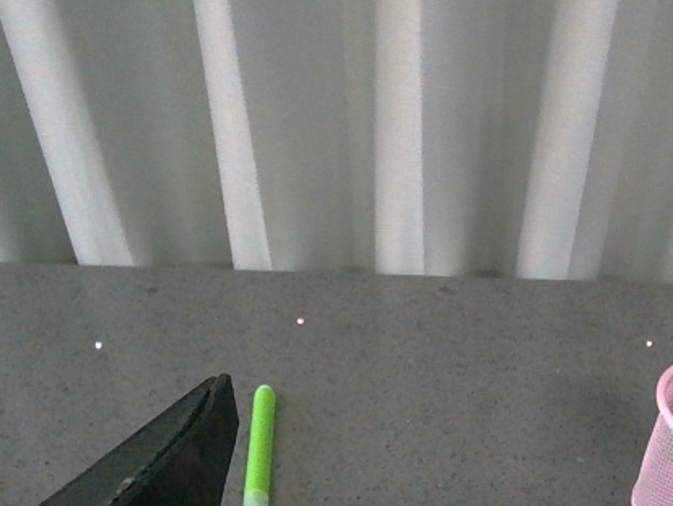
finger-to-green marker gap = 37.7 cm
